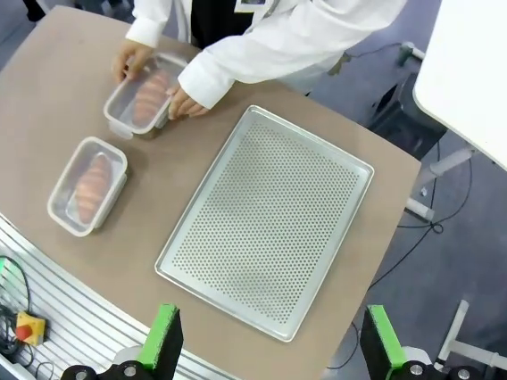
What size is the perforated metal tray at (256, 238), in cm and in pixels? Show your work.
True size: about 40.8 cm
Edge pixels: (220, 308), (312, 134)
Size in pixels = sqrt((312 - 220)^2 + (308 - 134)^2) = 197 px
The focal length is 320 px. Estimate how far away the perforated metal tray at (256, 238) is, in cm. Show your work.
Depth = focal length * true size / size in pixels = 320 * 40.8 / 197 = 66.3 cm
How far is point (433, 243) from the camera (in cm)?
159.8
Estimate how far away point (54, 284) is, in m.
0.722
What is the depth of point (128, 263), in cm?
61.6
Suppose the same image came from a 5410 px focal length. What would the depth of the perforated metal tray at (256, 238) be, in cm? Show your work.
Depth = focal length * true size / size in pixels = 5410 * 40.8 / 197 = 1120.4 cm
